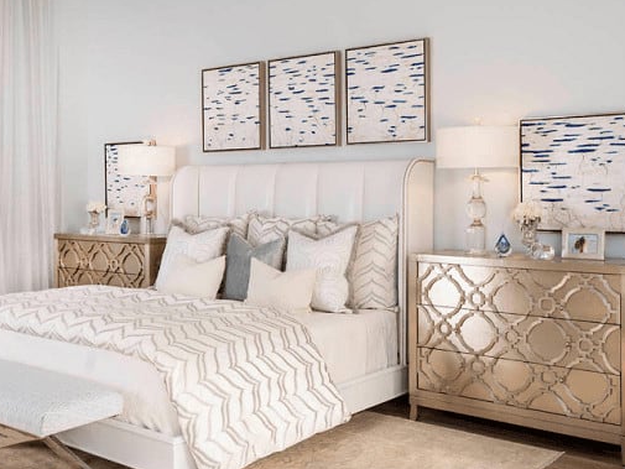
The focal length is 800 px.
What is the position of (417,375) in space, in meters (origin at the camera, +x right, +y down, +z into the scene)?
(0.52, 0.70, 4.16)

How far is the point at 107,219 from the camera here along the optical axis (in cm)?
598

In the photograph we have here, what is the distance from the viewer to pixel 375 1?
183 inches

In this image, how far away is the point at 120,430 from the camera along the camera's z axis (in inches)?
124

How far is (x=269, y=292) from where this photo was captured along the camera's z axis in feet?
13.4

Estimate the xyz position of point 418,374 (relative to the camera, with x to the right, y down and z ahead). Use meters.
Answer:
(0.53, 0.70, 4.15)

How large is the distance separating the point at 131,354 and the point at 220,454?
1.73 feet

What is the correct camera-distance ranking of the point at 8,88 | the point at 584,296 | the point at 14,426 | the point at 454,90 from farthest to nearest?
the point at 8,88 → the point at 454,90 → the point at 584,296 → the point at 14,426

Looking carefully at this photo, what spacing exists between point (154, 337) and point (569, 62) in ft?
7.99

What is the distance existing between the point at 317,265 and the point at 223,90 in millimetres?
1688

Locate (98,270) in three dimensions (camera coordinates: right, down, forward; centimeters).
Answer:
(-149, 25, 552)

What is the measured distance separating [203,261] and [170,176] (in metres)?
1.23

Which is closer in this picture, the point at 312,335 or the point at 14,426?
the point at 14,426

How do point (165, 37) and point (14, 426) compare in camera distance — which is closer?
point (14, 426)

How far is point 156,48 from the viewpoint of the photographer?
226 inches

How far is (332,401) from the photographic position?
3607mm

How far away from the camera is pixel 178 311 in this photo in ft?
12.4

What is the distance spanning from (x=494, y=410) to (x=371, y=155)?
5.29 ft

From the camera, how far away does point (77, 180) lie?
245 inches

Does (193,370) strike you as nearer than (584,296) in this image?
Yes

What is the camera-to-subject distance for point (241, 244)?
15.1 ft

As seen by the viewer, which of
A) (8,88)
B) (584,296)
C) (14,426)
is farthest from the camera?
(8,88)

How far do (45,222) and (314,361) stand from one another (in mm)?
3108
